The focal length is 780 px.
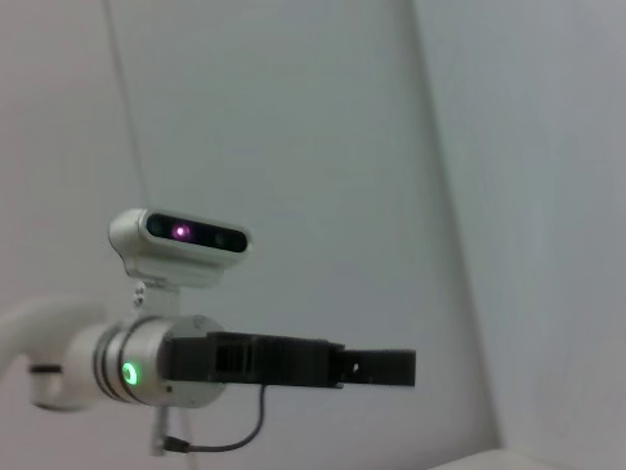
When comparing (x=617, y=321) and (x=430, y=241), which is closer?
(x=617, y=321)

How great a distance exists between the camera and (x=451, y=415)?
1.016 m

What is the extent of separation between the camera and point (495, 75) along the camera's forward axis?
0.882 metres

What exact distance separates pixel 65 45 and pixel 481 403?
681mm

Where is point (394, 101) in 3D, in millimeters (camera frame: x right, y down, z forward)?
(107, -176, 1018)

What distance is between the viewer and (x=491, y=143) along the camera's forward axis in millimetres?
908

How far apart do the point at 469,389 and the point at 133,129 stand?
0.539m

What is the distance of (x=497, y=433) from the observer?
39.89 inches

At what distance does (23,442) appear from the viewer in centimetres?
88.6

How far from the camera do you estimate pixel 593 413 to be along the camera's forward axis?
0.807m

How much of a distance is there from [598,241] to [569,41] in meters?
0.196

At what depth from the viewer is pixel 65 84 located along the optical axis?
90.6 cm

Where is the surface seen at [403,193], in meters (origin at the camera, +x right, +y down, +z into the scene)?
(0.119, -0.054, 1.019)

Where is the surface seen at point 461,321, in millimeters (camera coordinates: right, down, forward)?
(196, 113, 1030)

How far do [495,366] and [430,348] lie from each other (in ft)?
0.279

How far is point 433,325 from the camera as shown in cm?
101.9

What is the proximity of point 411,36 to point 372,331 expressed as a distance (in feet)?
1.280

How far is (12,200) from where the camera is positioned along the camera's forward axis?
2.924ft

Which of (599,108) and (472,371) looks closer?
(599,108)

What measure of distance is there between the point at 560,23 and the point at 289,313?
0.460 metres
